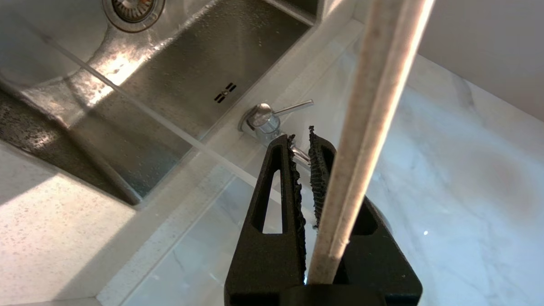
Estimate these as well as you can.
- dist the steel sink at pixel 173,81 to the spot at pixel 189,235 in millimetres? Just the number.
= 292
- distance the spot at pixel 512,264 and the spot at pixel 157,287
Give it in millimetres. Just the number.
= 633
- Depth reading at the steel sink at pixel 173,81 in millimetres? Just the number.
= 553
